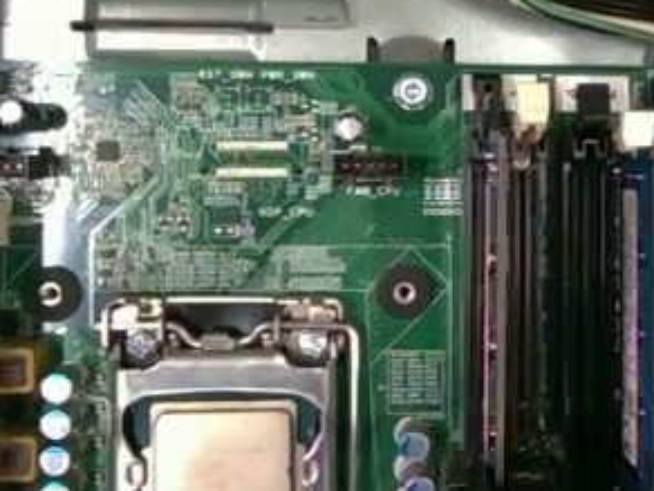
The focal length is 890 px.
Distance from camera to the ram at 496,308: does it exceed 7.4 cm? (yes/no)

yes

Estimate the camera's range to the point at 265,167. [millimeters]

195 mm

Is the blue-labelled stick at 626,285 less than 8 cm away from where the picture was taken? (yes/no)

no

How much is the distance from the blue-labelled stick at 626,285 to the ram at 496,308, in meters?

0.026 m

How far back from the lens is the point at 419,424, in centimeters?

19.7 cm

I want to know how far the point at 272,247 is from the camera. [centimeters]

19.6 cm

